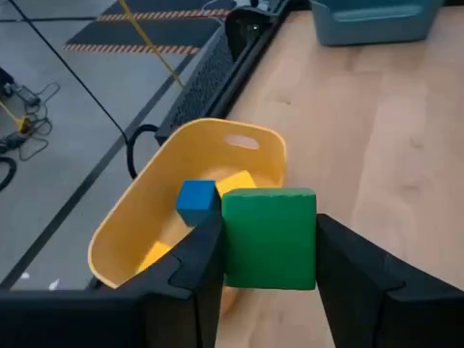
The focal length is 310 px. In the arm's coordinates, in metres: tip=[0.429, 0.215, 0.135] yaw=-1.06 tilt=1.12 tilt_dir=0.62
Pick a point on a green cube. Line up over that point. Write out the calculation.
Green cube: at (269, 240)
Where the gripper would land: (270, 231)
Error right in the image ≈ 0.001 m
Error up in the image ≈ -0.011 m
Image right, in the arm's axes = (cos(yaw), sin(yaw)) = (cos(-1.06), sin(-1.06)) = (0.489, -0.872)
Image up, in the arm's axes = (-sin(yaw), cos(yaw)) = (0.872, 0.489)
Move = error right × image right + error up × image up = 0.001 × (0.489, -0.872) + (-0.011) × (0.872, 0.489) = (-0.009, -0.006) m
Target = tip + move = (0.429, 0.215) + (-0.009, -0.006) = (0.420, 0.209) m
Length of the move = √((-0.009)² + (-0.006)²) = 0.011 m
Lined up to begin with (within 0.02 m)? 0.011 < 0.02, so yes
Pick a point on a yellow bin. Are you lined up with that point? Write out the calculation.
Yellow bin: at (154, 217)
Where the gripper would land: (270, 231)
Error right in the image ≈ -0.108 m
Error up in the image ≈ 0.092 m
Image right, in the arm's axes = (cos(yaw), sin(yaw)) = (cos(-1.06), sin(-1.06)) = (0.489, -0.872)
Image up, in the arm's axes = (-sin(yaw), cos(yaw)) = (0.872, 0.489)
Move = error right × image right + error up × image up = -0.108 × (0.489, -0.872) + 0.092 × (0.872, 0.489) = (0.027, 0.139) m
Target = tip + move = (0.429, 0.215) + (0.027, 0.139) = (0.456, 0.354) m
Length of the move = √(0.027² + 0.139²) = 0.142 m
Lined up (within 0.02 m)? 0.142 ≥ 0.02, so no
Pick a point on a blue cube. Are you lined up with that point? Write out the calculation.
Blue cube: at (195, 197)
Where the gripper would land: (270, 231)
Error right in the image ≈ -0.070 m
Error up in the image ≈ 0.101 m
Image right, in the arm's axes = (cos(yaw), sin(yaw)) = (cos(-1.06), sin(-1.06)) = (0.489, -0.872)
Image up, in the arm's axes = (-sin(yaw), cos(yaw)) = (0.872, 0.489)
Move = error right × image right + error up × image up = -0.070 × (0.489, -0.872) + 0.101 × (0.872, 0.489) = (0.054, 0.110) m
Target = tip + move = (0.429, 0.215) + (0.054, 0.110) = (0.483, 0.325) m
Length of the move = √(0.054² + 0.110²) = 0.123 m
Lined up (within 0.02 m)? 0.123 ≥ 0.02, so no
